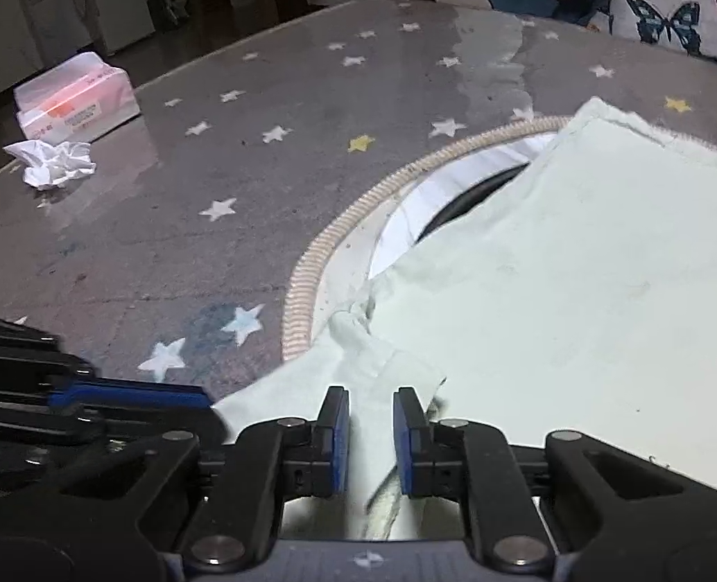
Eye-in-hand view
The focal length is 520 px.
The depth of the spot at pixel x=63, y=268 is 0.304 metres.
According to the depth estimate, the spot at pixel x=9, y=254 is 0.336 metres from the camera.
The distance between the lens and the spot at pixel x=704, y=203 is 0.242 metres.
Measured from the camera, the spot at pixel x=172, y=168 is 0.375 metres away.
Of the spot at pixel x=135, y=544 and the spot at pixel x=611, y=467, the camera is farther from the spot at pixel x=611, y=467.
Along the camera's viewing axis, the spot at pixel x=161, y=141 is 0.416 metres out.
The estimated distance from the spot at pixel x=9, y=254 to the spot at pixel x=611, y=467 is 0.412 metres.
